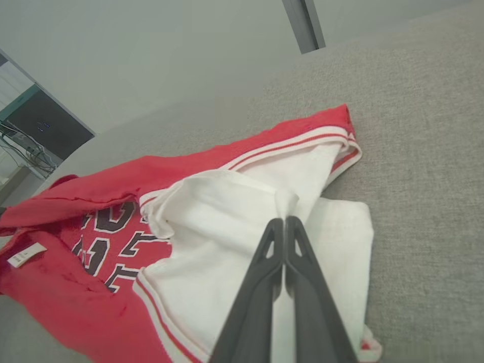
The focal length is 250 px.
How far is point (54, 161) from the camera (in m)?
1.69
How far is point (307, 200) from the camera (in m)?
0.13
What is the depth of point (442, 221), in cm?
12.1
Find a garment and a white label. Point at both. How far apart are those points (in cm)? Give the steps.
Garment: pixel (132, 308), depth ≈ 15.7 cm
White label: pixel (36, 248), depth ≈ 24.9 cm
Difference in the image plane ≈ 15.7 cm
Depth difference = 24.9 − 15.7 = 9.2 cm
Straight-line distance = √(difference in the image plane² + depth difference²) = √(15.7² + 9.2²) = 18.2 cm
